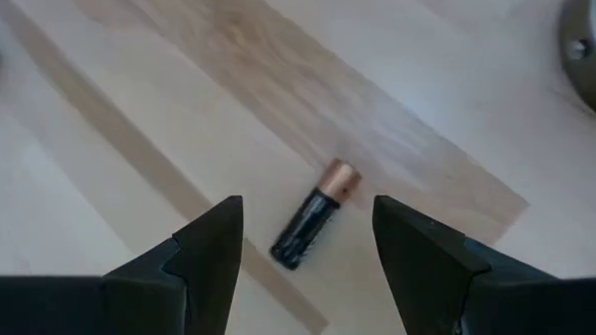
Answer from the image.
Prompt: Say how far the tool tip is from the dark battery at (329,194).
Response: approx. 31 millimeters

